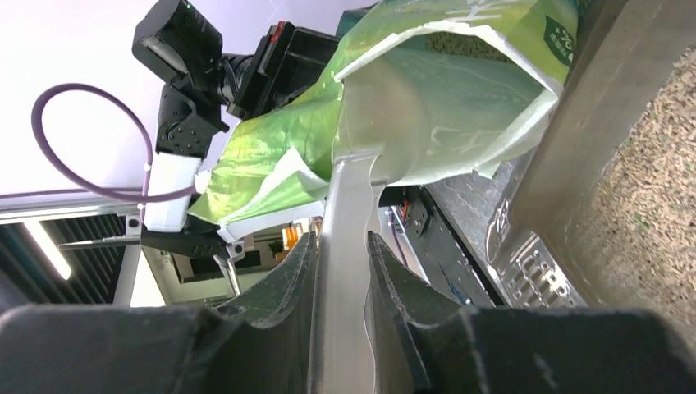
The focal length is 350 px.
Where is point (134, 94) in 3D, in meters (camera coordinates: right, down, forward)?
(-0.437, -0.212, 0.722)

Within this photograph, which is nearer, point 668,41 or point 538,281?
point 668,41

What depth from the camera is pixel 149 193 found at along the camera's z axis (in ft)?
1.530

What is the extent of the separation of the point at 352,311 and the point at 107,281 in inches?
191.37

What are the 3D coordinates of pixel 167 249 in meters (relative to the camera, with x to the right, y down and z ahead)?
(-0.281, 0.082, 0.553)

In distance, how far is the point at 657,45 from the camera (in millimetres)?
221

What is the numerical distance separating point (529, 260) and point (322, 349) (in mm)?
227

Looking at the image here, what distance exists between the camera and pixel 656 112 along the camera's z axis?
24.1 cm

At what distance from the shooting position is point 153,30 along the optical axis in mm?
309

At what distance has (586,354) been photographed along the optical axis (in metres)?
0.031

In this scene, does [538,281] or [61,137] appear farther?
[61,137]

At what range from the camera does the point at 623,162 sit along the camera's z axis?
26.6cm

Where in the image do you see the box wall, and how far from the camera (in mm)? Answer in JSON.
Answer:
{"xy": [591, 107], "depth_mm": 246}

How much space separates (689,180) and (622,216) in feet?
0.172

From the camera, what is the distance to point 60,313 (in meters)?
0.034

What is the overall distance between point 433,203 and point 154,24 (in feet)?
1.420

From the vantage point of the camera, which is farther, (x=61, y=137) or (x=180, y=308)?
(x=61, y=137)

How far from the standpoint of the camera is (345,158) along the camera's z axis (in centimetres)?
16.1
